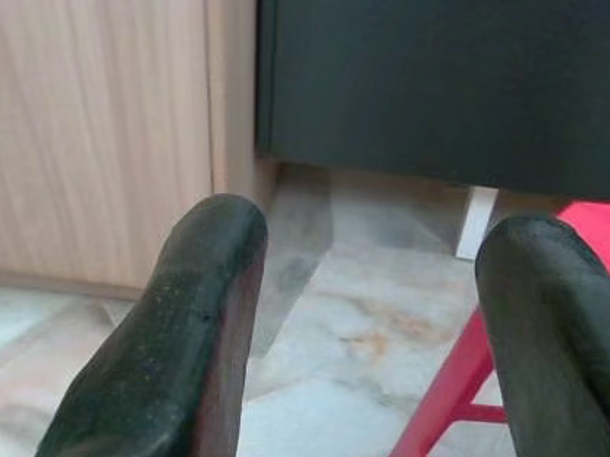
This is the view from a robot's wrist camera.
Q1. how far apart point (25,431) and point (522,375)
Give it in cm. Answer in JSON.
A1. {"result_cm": 76.8}

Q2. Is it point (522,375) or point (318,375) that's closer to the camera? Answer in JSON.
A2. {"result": "point (522,375)"}

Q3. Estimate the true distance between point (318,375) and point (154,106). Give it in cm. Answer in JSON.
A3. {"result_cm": 43.0}

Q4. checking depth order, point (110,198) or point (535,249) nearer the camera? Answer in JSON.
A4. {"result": "point (535,249)"}

